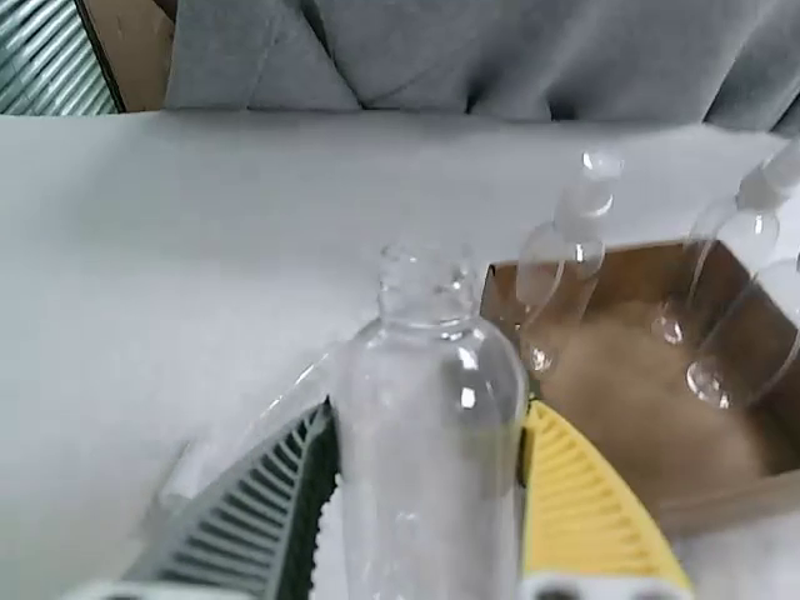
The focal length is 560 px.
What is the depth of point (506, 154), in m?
0.478
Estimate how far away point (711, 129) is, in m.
0.500
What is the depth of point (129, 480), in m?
0.287
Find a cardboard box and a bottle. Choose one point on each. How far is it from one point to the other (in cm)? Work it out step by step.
Cardboard box: at (709, 468), depth ≈ 30.3 cm
Bottle: at (563, 255), depth ≈ 27.4 cm
Offset across the image ≈ 14.1 cm
Depth offset = 30.3 − 27.4 = 2.9 cm
Total distance = √(offset across the image² + depth offset²) = √(14.1² + 2.9²) = 14.4 cm
